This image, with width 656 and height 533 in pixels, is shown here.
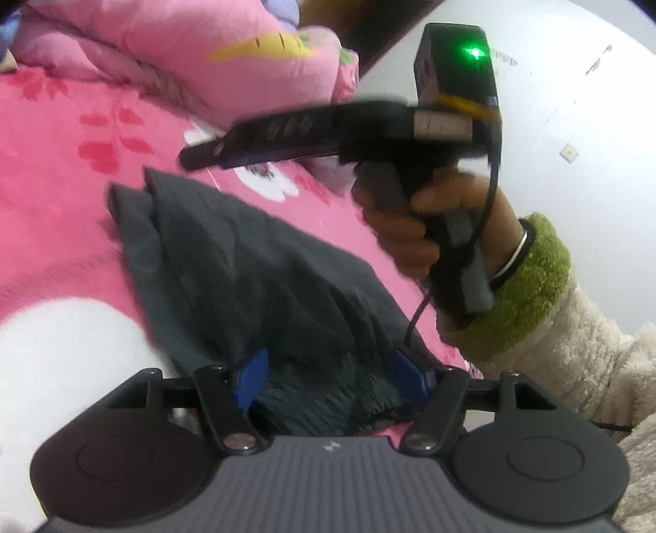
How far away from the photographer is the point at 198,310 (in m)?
0.17

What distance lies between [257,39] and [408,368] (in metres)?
0.52

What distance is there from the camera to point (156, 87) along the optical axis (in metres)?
0.40

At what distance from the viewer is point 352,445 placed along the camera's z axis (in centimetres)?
6.0

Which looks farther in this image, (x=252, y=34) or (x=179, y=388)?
(x=252, y=34)

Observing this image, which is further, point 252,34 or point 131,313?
point 252,34

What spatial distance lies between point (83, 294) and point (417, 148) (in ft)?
0.65

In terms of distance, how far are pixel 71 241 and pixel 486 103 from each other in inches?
10.16

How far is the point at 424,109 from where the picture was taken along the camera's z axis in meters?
0.13

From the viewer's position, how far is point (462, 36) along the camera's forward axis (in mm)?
114

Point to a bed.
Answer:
(53, 230)

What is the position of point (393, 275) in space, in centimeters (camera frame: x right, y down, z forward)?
(12.6, -1.2, 58.8)

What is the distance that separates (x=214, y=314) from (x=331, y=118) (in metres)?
0.13

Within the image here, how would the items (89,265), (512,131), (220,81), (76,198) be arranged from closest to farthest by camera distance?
1. (89,265)
2. (76,198)
3. (220,81)
4. (512,131)

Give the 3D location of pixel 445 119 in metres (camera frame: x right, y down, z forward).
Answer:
(0.058, -0.081, 0.129)

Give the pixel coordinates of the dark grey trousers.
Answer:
(246, 263)

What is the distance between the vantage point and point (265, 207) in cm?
41.7

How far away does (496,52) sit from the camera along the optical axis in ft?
4.04

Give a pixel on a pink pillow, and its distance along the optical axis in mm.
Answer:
[185, 53], 347 mm

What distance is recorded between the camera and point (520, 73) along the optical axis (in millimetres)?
1164

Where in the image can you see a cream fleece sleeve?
(582, 361)
